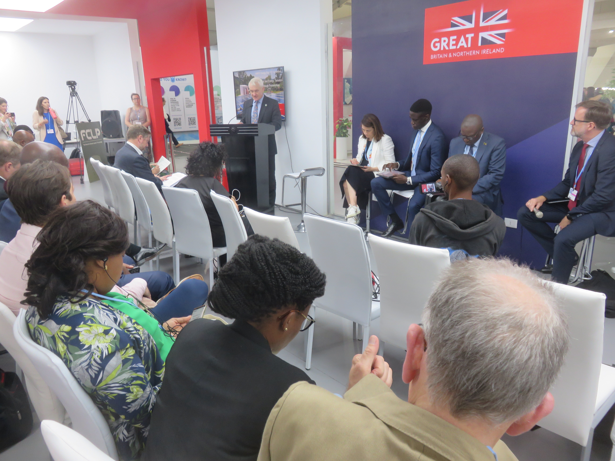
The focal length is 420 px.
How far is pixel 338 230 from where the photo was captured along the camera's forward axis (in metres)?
2.10

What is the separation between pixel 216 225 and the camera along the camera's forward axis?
11.4ft

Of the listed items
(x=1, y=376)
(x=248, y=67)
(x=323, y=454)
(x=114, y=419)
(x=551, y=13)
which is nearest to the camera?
(x=323, y=454)

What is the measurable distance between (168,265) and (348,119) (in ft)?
10.7

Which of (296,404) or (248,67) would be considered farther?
(248,67)

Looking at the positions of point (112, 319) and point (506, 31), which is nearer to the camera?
point (112, 319)

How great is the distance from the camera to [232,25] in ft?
21.8

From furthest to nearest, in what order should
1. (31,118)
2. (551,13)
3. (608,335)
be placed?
(31,118), (551,13), (608,335)

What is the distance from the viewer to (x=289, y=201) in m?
6.54

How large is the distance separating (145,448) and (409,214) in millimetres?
3825

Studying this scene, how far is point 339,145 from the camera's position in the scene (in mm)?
6547

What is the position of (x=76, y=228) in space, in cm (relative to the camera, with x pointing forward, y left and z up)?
(130, 71, 1)

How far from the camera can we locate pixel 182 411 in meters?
0.95

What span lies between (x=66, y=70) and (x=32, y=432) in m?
12.8

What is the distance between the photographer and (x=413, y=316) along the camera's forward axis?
6.39 ft

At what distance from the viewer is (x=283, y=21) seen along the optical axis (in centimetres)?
573

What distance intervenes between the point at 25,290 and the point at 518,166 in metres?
3.83

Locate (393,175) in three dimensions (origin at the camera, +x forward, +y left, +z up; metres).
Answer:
(4.55, -0.92, 0.59)

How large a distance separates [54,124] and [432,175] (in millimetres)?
9282

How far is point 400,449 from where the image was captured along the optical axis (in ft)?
1.95

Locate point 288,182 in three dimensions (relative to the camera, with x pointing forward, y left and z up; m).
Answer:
(6.47, 0.30, 0.74)

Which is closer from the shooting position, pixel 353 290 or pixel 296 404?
pixel 296 404

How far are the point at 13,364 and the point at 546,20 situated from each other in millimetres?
4580
